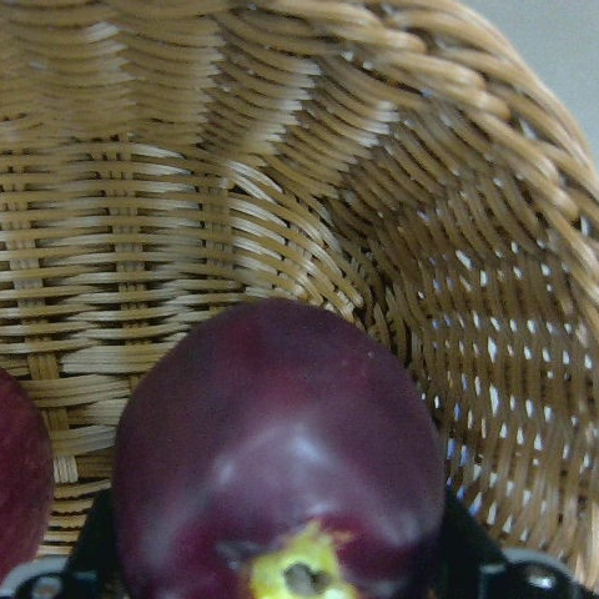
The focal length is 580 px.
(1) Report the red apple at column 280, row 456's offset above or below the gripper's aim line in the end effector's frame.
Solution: Up by 3.5 cm
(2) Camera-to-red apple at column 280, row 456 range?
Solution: 10.6 cm
